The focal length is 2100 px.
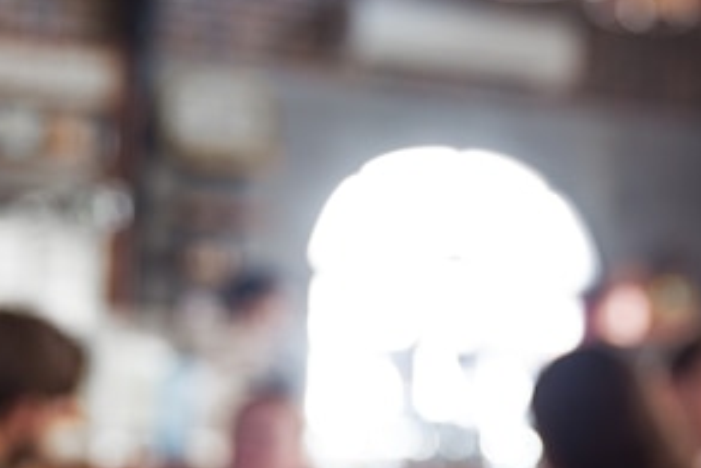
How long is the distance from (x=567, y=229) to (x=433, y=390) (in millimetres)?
1072

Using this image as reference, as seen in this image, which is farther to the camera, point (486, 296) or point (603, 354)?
point (486, 296)

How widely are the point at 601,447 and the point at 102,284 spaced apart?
19.4 feet

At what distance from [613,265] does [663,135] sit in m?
0.72

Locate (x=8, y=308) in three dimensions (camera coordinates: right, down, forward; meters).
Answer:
(-0.50, 0.11, 3.12)

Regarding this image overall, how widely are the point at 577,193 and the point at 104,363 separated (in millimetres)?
3140

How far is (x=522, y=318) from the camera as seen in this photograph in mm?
10142

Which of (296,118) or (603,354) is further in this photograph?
(296,118)

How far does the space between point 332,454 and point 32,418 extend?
256 inches

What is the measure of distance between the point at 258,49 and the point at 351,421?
1749 mm

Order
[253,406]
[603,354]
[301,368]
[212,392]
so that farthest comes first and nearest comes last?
[301,368] > [212,392] > [253,406] > [603,354]

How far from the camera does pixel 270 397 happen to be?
14.9ft

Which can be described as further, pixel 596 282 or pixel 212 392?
pixel 596 282

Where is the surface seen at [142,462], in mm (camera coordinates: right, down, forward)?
(-622, 684, 6329)

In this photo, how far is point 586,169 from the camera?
33.0 feet

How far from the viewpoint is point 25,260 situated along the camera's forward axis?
8.59 meters

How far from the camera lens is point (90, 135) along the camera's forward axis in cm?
900

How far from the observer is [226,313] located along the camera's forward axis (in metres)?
7.94

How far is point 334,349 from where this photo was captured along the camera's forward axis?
9.63 m

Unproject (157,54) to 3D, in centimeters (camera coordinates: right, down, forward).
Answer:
(-84, -78, 919)

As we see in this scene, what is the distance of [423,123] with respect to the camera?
32.1ft

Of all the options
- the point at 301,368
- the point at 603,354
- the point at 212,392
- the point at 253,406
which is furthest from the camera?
the point at 301,368

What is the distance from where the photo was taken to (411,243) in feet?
32.9
